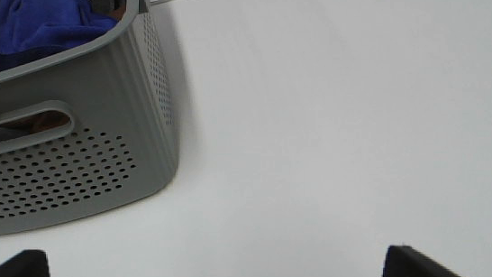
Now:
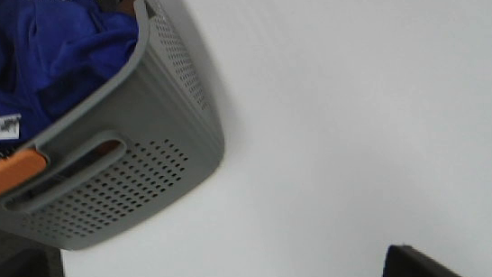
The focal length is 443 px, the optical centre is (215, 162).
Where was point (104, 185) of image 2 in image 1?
[35, 164]
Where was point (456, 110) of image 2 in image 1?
[409, 192]
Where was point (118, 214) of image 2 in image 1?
[39, 205]
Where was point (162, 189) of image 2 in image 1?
[97, 192]
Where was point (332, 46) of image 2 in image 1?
[306, 106]
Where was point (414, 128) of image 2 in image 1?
[366, 199]
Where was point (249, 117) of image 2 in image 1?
[208, 149]
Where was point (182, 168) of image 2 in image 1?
[126, 175]
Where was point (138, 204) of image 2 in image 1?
[65, 201]
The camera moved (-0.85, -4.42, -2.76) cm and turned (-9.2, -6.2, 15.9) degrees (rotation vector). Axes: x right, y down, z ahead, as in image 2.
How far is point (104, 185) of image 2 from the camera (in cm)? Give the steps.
In image 1: (35, 164)
Lens distortion: small
Corrected for the turn = (35, 164) rotated by (9.2, 6.2, -15.9) degrees = (85, 136)
Parallax in y = 136 - 185 = -49 px
Pixels from centre = 136 - 162 = -26 px
Depth = (focal length * move down - pixels from centre * move ahead) / parallax = (443 * (-4.42) - (-26) * (-2.76)) / (-49) = (-1958.06 - 71.76) / (-49) = -2029.82 / (-49) = 41.4 cm
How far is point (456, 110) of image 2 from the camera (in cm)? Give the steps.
In image 1: (409, 192)
Lens distortion: small
Corrected for the turn = (409, 192) rotated by (9.2, 6.2, -15.9) degrees = (462, 56)
Parallax in y = 56 - 110 = -54 px
Pixels from centre = 56 - 162 = -106 px
Depth = (focal length * move down - pixels from centre * move ahead) / parallax = (443 * (-4.42) - (-106) * (-2.76)) / (-54) = (-1958.06 - 292.56) / (-54) = -2250.62 / (-54) = 41.7 cm
